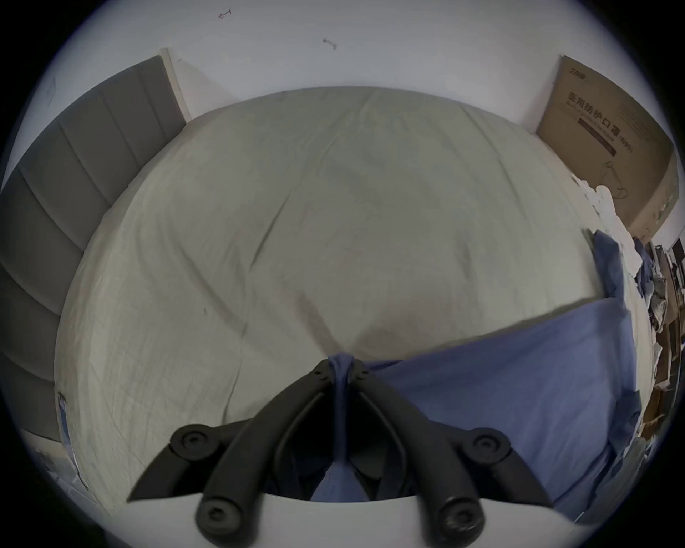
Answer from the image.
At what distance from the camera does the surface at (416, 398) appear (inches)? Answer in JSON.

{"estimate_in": 4.5}

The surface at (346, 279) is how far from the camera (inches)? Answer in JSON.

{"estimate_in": 5.8}

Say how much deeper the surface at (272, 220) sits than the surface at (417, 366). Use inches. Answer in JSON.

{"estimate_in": 2.3}

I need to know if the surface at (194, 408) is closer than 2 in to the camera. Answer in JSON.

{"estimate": false}

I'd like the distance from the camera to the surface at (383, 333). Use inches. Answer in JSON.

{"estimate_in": 5.0}

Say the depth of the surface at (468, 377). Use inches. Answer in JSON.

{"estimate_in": 4.5}

